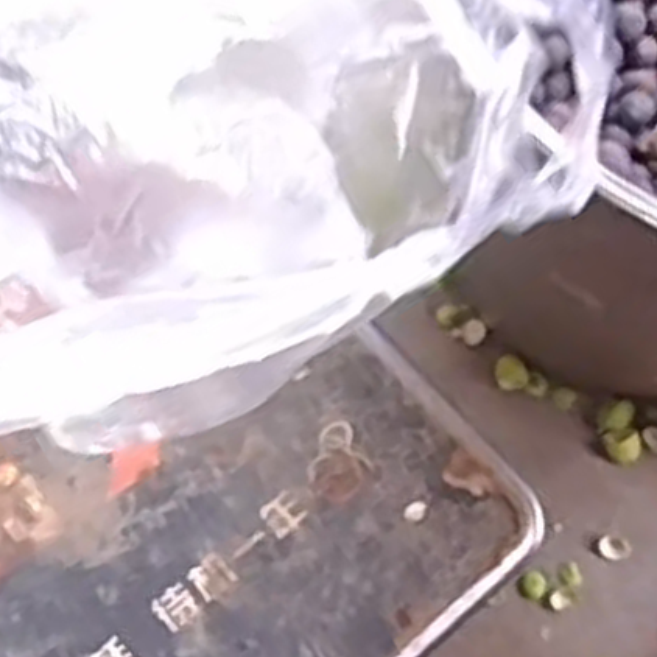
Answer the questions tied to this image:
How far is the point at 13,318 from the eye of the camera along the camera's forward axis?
1.068 feet

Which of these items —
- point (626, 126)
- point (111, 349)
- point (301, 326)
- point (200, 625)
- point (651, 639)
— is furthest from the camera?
point (651, 639)

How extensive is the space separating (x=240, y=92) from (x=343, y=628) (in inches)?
12.63

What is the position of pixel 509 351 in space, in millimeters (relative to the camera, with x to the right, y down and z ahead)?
(100, 13, 687)

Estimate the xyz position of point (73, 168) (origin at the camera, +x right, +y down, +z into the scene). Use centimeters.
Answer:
(-5.6, -3.5, 26.9)

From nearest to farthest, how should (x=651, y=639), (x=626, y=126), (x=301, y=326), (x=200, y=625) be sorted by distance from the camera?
(x=301, y=326)
(x=626, y=126)
(x=200, y=625)
(x=651, y=639)

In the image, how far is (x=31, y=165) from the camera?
0.27 metres

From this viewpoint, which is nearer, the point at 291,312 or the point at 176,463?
the point at 291,312

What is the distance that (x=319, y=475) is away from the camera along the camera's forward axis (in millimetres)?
569

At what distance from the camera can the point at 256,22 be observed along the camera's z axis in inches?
11.73

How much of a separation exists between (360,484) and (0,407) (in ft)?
1.01

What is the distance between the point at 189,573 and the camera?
55.2 centimetres

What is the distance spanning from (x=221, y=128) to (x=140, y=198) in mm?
25

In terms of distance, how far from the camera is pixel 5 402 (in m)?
0.28

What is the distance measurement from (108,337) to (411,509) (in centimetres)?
30.2

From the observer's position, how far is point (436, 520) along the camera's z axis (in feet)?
1.84

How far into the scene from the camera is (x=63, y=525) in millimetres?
558

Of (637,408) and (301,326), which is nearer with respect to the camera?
(301,326)

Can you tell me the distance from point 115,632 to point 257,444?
110 millimetres

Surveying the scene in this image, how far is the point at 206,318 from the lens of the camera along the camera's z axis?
298 millimetres

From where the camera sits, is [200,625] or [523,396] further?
[523,396]

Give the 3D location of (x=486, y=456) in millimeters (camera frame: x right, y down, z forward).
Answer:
(73, 60, 572)

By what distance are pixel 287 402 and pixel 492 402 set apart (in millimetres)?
147
